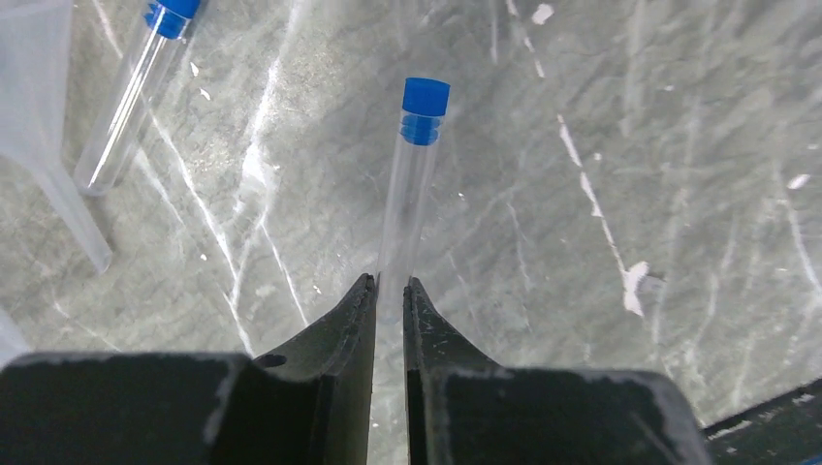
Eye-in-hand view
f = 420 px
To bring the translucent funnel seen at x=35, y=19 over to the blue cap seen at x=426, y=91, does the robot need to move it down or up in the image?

down

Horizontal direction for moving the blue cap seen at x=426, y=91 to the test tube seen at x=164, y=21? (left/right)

left

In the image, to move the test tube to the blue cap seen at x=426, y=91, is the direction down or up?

down

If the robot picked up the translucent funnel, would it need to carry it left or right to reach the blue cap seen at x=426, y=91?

right

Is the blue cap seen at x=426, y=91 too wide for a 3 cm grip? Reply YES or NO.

NO

